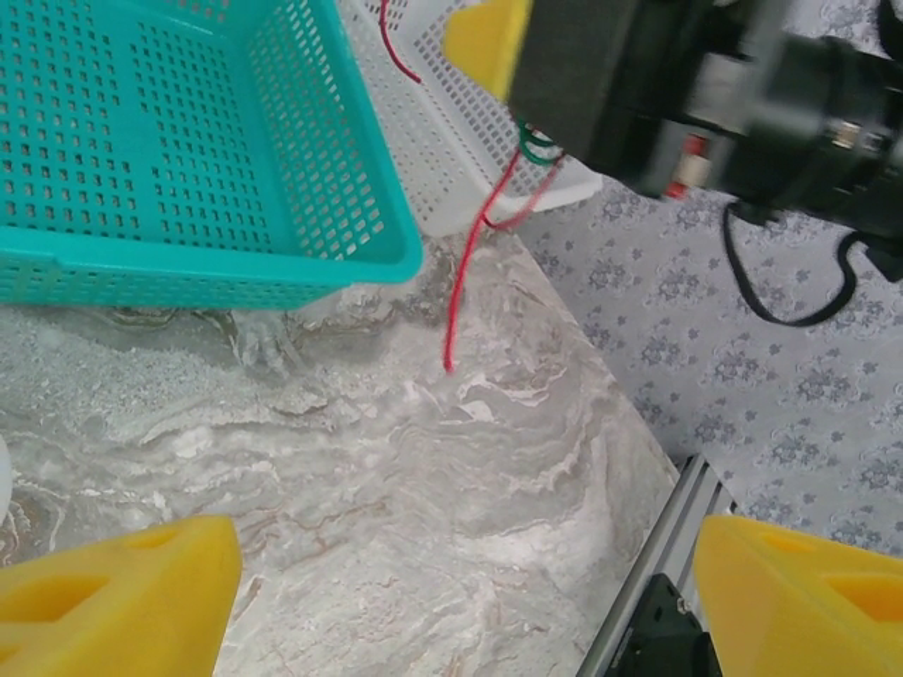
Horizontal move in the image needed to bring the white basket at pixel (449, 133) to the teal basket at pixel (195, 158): left.
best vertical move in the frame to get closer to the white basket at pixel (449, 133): up
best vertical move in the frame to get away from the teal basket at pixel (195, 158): down
